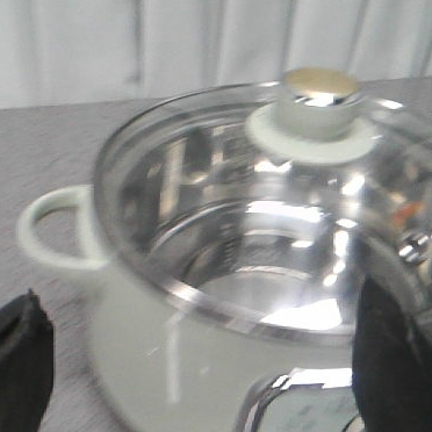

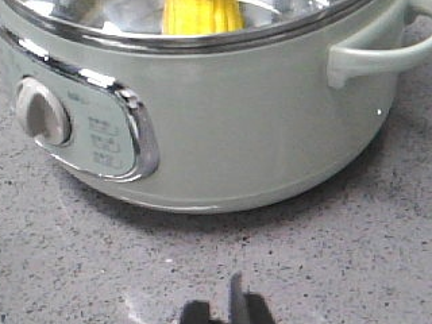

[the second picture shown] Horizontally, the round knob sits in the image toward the left.
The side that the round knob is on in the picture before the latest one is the right.
